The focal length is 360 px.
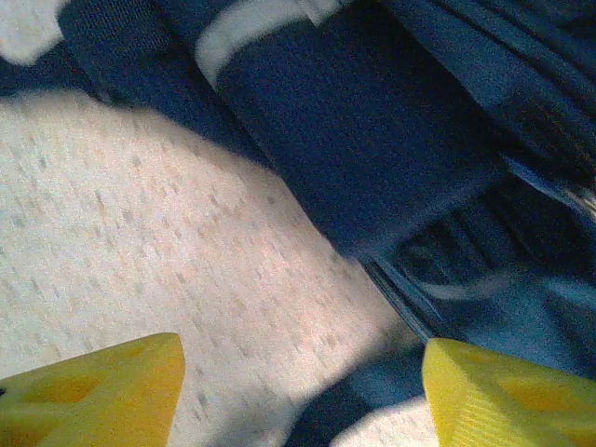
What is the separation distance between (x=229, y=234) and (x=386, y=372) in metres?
0.10

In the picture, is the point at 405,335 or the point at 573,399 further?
the point at 405,335

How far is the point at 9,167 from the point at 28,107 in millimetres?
25

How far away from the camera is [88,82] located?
149 mm

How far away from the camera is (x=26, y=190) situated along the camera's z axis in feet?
0.48

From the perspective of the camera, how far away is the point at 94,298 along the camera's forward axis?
149mm

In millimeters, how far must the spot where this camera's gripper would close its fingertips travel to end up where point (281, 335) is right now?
72

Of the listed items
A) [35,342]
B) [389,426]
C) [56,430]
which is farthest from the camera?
[389,426]

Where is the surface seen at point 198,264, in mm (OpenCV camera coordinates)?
(-43, 18, 157)

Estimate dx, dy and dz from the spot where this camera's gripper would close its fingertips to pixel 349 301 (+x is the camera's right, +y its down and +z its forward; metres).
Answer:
(0.023, 0.002, 0.076)

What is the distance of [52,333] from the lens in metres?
0.15

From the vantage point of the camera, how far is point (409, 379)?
0.552ft

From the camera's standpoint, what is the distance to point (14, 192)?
144 millimetres

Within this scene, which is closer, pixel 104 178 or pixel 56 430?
pixel 56 430

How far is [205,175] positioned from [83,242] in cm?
5.7

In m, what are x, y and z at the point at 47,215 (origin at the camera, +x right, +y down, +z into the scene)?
(-0.102, -0.003, 0.146)

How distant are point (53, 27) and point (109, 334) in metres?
0.13

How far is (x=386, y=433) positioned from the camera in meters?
0.17

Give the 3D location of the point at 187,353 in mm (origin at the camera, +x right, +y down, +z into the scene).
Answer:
(-47, 56, 155)

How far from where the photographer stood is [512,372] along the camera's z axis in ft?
0.23

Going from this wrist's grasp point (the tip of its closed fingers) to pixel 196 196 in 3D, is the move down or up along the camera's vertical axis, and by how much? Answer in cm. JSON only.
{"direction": "up", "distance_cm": 4.6}

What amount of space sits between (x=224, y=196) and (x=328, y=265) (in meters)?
0.06

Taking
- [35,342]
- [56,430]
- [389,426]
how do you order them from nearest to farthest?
[56,430]
[35,342]
[389,426]

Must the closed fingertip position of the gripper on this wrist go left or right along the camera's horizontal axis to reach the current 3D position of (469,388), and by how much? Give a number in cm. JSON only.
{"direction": "right", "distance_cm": 3.2}

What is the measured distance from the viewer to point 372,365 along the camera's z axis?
0.17 meters

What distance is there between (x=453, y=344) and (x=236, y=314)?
9.9cm
